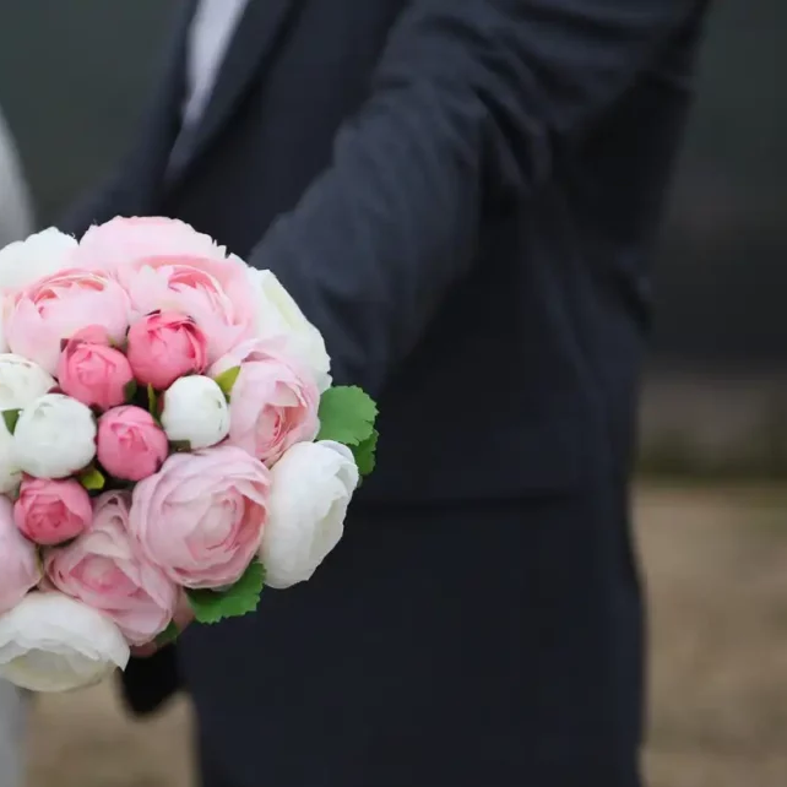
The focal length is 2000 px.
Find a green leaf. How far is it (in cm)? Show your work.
Position in the image: (229, 596)
Edge pixels: (195, 613), (264, 580)
Span in the image = √((264 − 195)² + (613 − 580)²) = 76 px
Actual span ≈ 3.2 cm
Distance = focal length × actual span ÷ span in the image = 2000 × 3.2 ÷ 76 = 84.2 cm
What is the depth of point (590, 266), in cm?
135.1
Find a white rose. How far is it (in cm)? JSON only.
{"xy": [54, 644], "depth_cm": 83.5}
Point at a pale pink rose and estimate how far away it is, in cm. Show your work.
Position in the image: (144, 242)
Edge pixels: (77, 245), (224, 248)
Span in the image = √((224 − 77)² + (248 − 245)²) = 147 px
Actual span ≈ 6.6 cm
Distance = focal length × actual span ÷ span in the image = 2000 × 6.6 ÷ 147 = 89.8 cm
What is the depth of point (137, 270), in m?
0.873
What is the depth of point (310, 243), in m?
1.072
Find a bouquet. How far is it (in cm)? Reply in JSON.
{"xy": [86, 465], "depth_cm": 82.2}
